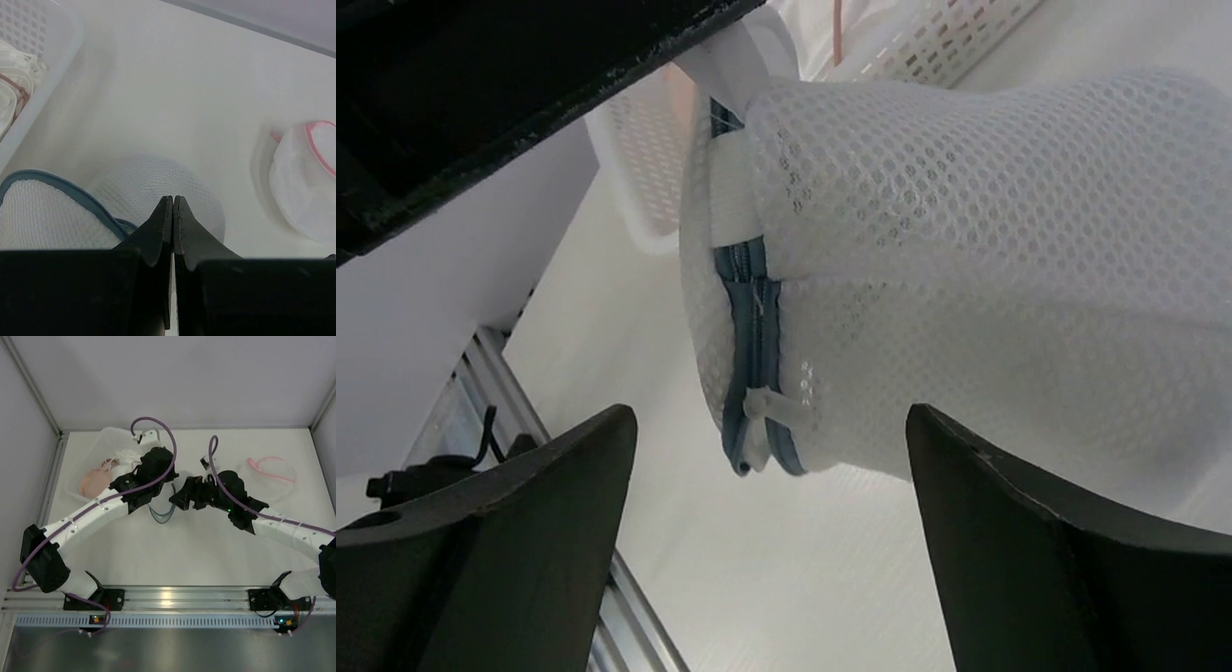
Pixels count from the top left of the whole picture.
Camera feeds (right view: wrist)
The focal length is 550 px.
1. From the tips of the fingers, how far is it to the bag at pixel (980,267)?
2.6in
